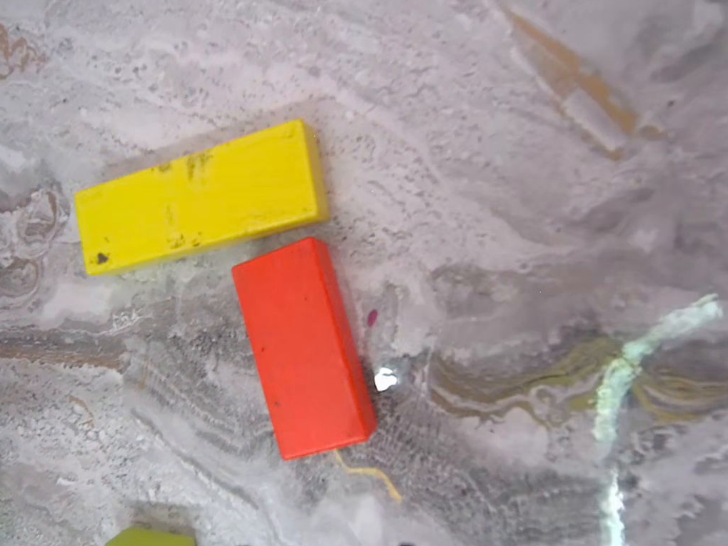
Estimate depth: the long yellow block @ column 225, row 195. I need it in cm. No need to be exact. -> 15 centimetres
From this vantage point, how far off is the red block @ column 286, row 281? I need it in cm. No need to be exact. -> 15 centimetres
For a two-finger grasp, how wide is the red block @ column 286, row 281? I need it in cm. No need to be exact. -> 3 centimetres
If you stretched a string from the long yellow block @ column 225, row 195 straight to the red block @ column 286, row 281, how long would it be? I need it in cm. No need to be exact. -> 3 centimetres
